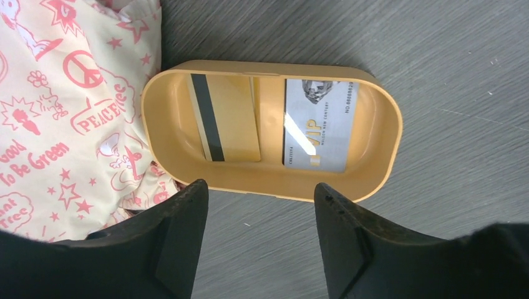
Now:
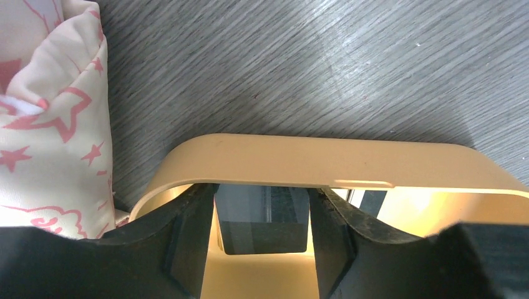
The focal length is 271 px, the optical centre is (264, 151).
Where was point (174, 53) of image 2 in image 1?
[193, 20]
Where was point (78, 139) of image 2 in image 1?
[140, 45]
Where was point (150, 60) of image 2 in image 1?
[180, 24]
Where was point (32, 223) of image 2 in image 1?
[115, 86]
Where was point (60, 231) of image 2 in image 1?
[125, 99]
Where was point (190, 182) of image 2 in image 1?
moved
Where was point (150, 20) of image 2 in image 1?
out of view
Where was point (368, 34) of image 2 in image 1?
out of view
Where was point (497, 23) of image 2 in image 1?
out of view
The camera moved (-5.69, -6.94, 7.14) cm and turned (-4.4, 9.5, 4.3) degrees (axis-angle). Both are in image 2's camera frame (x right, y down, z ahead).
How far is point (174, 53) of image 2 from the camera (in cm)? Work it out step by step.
Same point in image 1: (193, 20)
Lens distortion: small
Without the rotation = (193, 20) rotated by (4.4, -9.5, -4.3) degrees = (126, -8)
Parallax in y = -8 - 53 = -61 px
Pixels from centre = -8 - 151 = -159 px
Depth = (focal length * move down - pixels from centre * move ahead) / parallax = (271 * (-6.94) - (-159) * 7.14) / (-61) = (-1880.74 - (-1135.26)) / (-61) = -745.48 / (-61) = 12.2 cm
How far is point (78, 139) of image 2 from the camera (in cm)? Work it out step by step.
Same point in image 1: (140, 45)
Lens distortion: small
Without the rotation = (140, 45) rotated by (4.4, -9.5, -4.3) degrees = (65, 21)
Parallax in y = 21 - 139 = -118 px
Pixels from centre = 21 - 151 = -130 px
Depth = (focal length * move down - pixels from centre * move ahead) / parallax = (271 * (-6.94) - (-130) * 7.14) / (-118) = (-1880.74 - (-928.2)) / (-118) = -952.54 / (-118) = 8.1 cm
